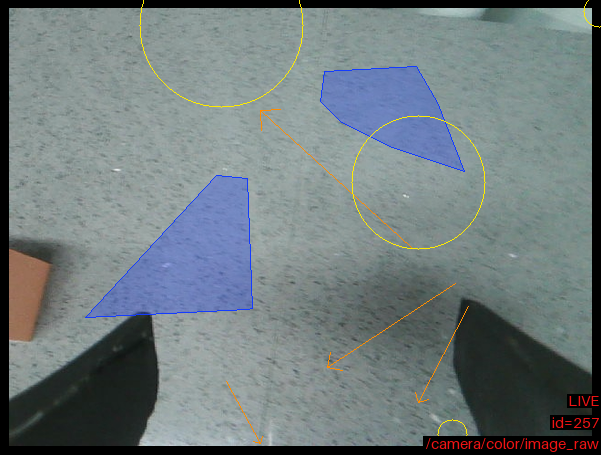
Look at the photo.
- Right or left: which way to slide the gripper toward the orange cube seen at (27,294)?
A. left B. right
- A
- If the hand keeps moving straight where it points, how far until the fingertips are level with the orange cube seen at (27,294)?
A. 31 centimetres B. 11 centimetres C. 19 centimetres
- C
